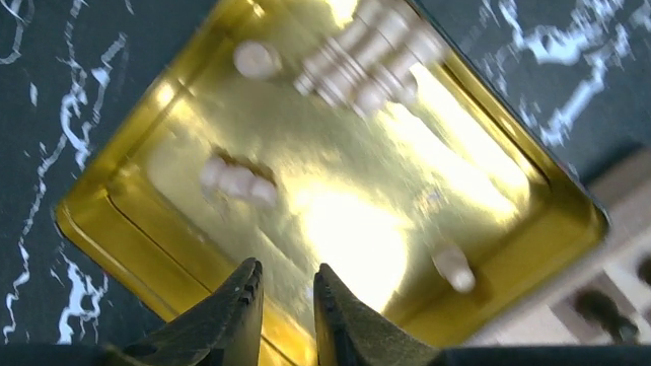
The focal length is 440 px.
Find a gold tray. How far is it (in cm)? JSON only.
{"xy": [407, 179], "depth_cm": 21.9}
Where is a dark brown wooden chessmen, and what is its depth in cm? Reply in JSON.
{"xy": [595, 305], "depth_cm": 20.0}
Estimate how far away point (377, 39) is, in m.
0.17
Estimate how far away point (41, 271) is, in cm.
26.1
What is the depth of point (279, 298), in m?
0.25
